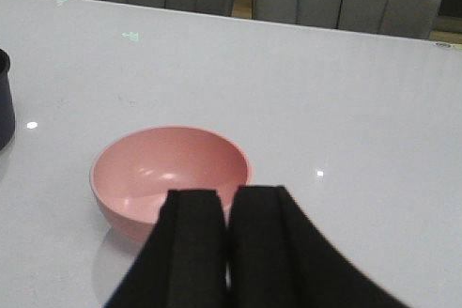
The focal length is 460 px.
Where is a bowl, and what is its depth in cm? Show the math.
Position in the image: (150, 162)
Opposite edges: (97, 201), (242, 151)
Apparent size = √((242 − 97)² + (201 − 151)²) = 153 px
True size ≈ 13.2 cm
Distance = focal length × true size / apparent size = 460 × 13.2 / 153 = 39.7 cm
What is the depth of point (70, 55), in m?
0.727
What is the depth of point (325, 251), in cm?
8.5
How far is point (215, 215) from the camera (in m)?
0.096
